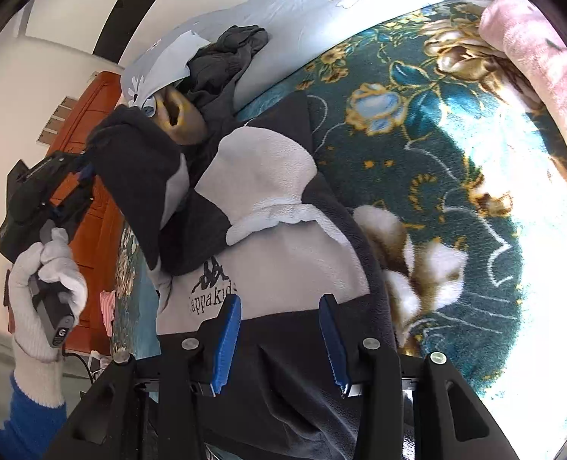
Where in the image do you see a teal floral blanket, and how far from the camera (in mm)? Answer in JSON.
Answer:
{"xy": [450, 149], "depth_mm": 143}

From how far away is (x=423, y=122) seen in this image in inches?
6.40

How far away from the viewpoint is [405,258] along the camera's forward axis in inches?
5.96

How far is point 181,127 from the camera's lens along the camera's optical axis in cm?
36.5

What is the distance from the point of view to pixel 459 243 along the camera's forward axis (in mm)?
125

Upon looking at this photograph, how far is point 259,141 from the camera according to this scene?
0.234 meters

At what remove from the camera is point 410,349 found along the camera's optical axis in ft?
0.421

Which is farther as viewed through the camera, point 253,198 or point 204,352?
point 253,198

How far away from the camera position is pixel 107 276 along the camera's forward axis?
90.3 cm

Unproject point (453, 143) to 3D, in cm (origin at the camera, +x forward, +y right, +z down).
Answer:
(14.2, 13.7, -7.2)

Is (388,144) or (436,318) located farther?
(388,144)

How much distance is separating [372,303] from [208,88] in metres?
0.421

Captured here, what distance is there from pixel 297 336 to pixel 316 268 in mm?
57

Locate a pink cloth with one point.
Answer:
(525, 48)

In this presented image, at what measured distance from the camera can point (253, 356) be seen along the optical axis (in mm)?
179

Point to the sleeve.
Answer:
[139, 177]

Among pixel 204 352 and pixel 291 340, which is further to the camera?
pixel 291 340

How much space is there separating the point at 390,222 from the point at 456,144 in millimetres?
88

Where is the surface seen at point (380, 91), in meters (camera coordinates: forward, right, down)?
(0.202, 0.104, -0.149)

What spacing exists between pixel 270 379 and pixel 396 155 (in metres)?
0.218
